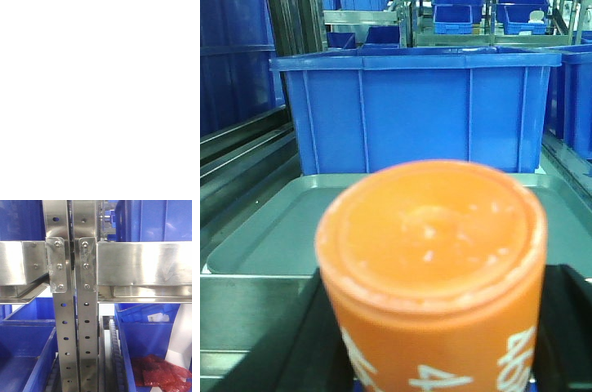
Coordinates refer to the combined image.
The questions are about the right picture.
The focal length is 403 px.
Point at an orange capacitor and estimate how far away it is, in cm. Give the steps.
Pixel: (431, 261)
Edge pixels: (321, 276), (544, 276)
Apparent size = 544 - 321 = 223 px
Physical size: about 4.4 cm
Distance = focal length * physical size / apparent size = 403 * 4.4 / 223 = 8.0 cm
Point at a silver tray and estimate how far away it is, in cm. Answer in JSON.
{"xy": [275, 237], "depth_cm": 41.5}
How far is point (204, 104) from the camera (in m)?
0.75
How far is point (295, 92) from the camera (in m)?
0.49
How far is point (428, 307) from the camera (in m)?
0.07
